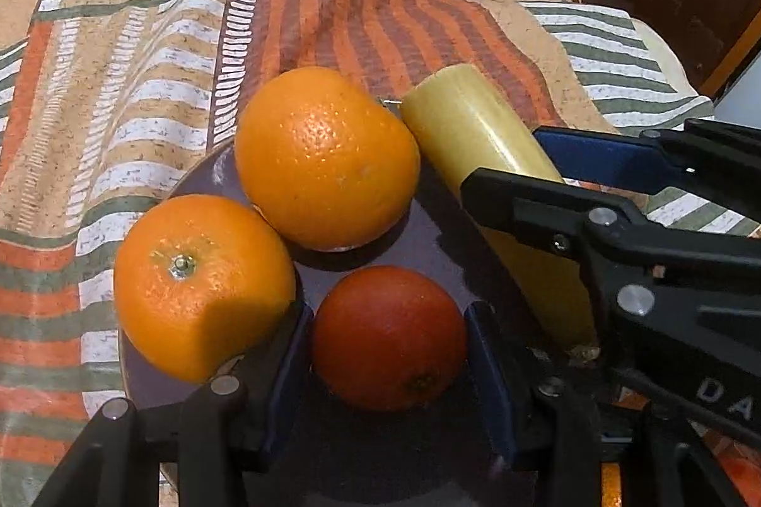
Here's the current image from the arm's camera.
- To crop the orange at (326, 163) out of the photo while keeping the reddish fruit at (389, 331), which edge should you trim from: bottom or top?
= top
- After a quarter turn clockwise of the image, which of the orange at (326, 163) or the reddish fruit at (389, 331) lies closer to the right edge?
= the orange
